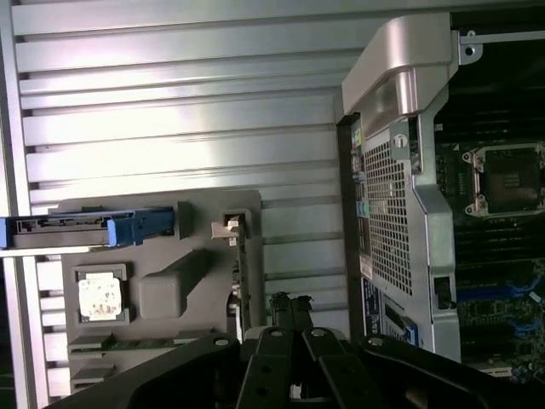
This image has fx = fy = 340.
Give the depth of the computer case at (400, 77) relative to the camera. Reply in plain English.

From where the picture was taken, the computer case at (400, 77) is about 205 millimeters away.

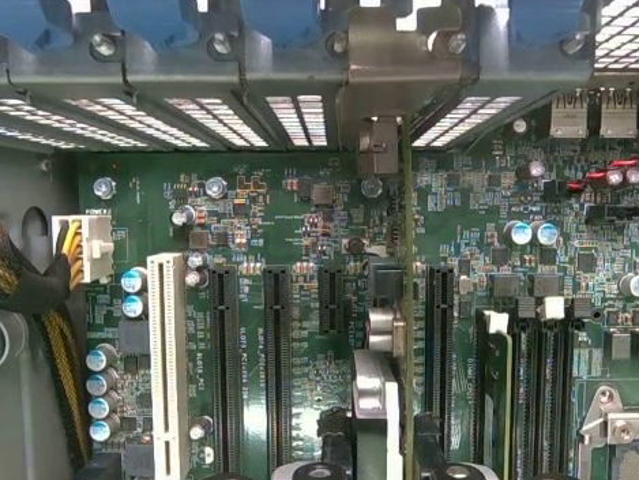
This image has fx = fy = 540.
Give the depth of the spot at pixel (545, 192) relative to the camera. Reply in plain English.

From where the picture was taken, the spot at pixel (545, 192) is about 199 millimeters away.

